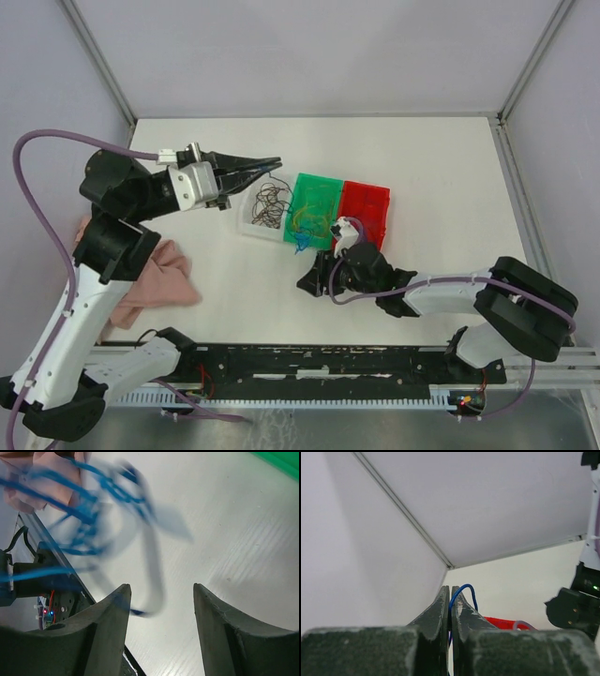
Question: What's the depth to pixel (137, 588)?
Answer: 25.6 cm, roughly.

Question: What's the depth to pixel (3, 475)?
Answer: 53.8 cm, roughly.

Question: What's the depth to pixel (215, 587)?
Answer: 18.4 cm, roughly.

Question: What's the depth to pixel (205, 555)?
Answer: 19.3 cm, roughly.

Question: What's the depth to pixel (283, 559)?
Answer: 14.7 cm, roughly.

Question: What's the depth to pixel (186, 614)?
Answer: 20.5 cm, roughly.

